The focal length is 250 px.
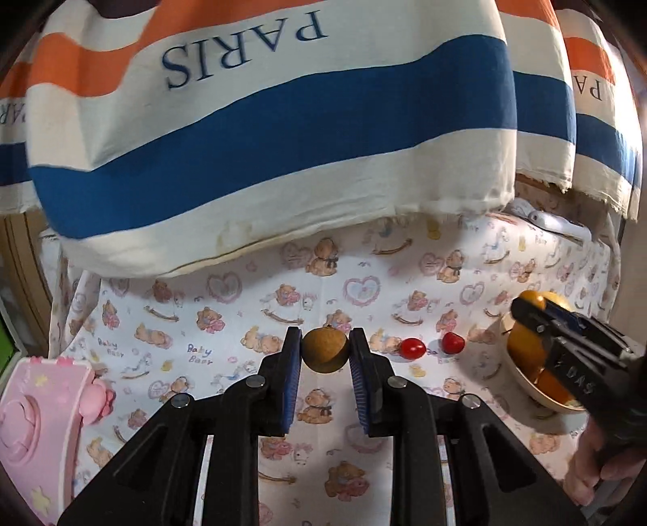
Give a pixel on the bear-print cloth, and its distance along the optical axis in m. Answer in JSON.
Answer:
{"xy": [227, 316], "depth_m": 0.234}

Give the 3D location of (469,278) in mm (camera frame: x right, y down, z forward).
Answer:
(161, 9, 237)

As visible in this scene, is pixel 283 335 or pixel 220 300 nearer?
pixel 220 300

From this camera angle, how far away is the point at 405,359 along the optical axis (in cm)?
24.0

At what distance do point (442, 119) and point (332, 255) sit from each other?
0.146m

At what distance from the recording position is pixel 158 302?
21.7cm

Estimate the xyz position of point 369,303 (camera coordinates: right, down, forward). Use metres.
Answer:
(0.047, 0.033, 0.242)

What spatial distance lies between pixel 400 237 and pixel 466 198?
0.100 meters

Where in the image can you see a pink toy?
(37, 421)

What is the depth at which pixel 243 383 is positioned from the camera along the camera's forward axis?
2.97 inches

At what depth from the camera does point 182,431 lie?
1.99 inches

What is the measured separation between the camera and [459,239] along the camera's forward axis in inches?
8.64

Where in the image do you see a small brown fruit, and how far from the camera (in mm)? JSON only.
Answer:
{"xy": [326, 350], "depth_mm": 107}

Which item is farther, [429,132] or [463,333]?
[463,333]

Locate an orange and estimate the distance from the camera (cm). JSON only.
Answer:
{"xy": [533, 300], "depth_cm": 14.4}

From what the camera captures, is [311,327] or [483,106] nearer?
[483,106]

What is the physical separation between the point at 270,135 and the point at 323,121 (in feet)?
0.113

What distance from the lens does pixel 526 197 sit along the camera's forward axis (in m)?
0.324

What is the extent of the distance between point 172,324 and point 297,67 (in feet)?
0.858

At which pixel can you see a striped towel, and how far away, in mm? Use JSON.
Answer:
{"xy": [283, 121], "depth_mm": 137}

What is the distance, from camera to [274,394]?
7.4 cm

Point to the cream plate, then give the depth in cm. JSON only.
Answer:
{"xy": [522, 378], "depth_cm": 16.7}

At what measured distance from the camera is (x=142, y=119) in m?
0.120
